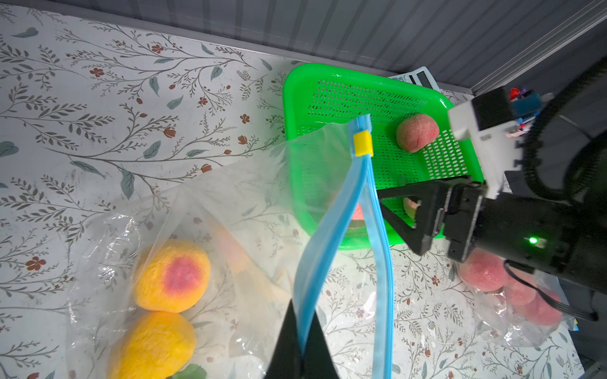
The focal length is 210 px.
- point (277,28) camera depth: 412 mm
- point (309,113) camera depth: 381 mm
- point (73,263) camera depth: 243 mm
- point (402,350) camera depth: 351 mm
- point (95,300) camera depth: 240 mm
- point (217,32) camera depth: 396 mm
